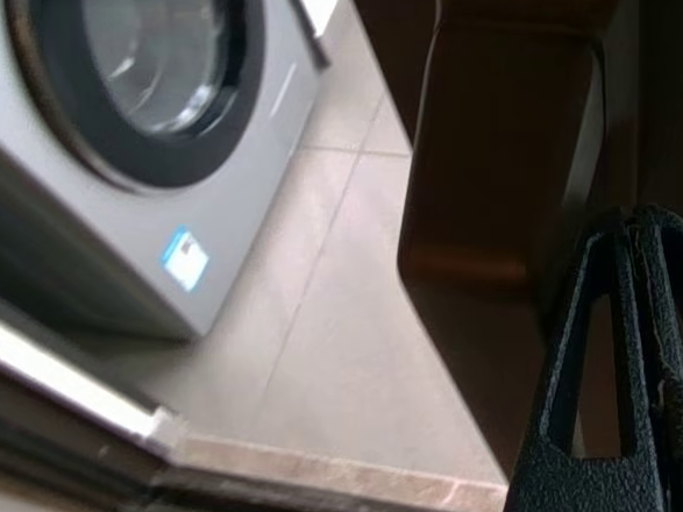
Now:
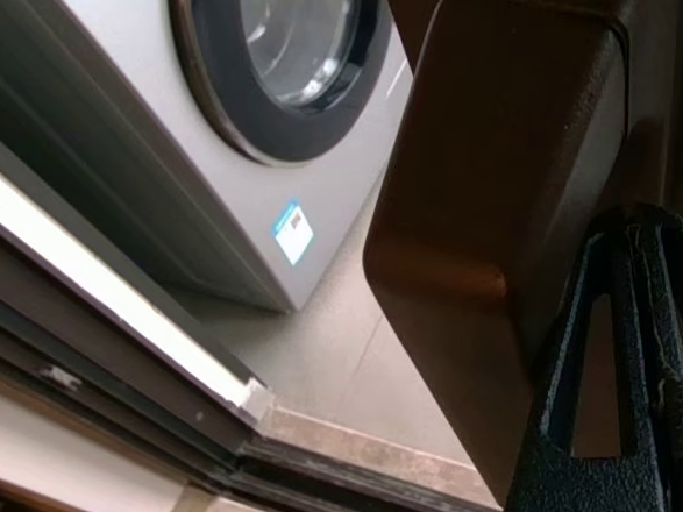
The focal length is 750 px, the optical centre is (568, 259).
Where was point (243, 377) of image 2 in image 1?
[150, 408]
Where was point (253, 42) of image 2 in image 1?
[118, 75]
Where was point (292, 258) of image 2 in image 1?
[187, 285]
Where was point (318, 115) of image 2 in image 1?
[194, 141]
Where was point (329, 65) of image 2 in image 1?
[204, 90]
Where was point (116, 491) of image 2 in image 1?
out of view
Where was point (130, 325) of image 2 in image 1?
[13, 366]
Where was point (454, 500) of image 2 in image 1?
[371, 502]
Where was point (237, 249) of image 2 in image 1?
[126, 281]
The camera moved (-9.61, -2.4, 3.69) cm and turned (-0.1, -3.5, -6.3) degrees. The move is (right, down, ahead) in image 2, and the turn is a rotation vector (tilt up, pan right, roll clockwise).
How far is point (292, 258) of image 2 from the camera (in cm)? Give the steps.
In image 1: (187, 285)
Lens distortion: small
Corrected for the turn = (187, 285) rotated by (0.1, 3.5, 6.3) degrees = (242, 245)
Shift in x = 242 - 292 = -50 px
Pixels from centre = 242 - 568 = -326 px
Depth = (focal length * move right - pixels from centre * move ahead) / shift = (750 * (-9.61) - (-326) * 3.69) / (-50) = (-7207.5 - (-1202.94)) / (-50) = -6004.56 / (-50) = 120.1 cm
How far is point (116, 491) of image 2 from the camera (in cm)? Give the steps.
In image 1: out of view, so can't triangulate
Estimated depth ≈ 96.5 cm
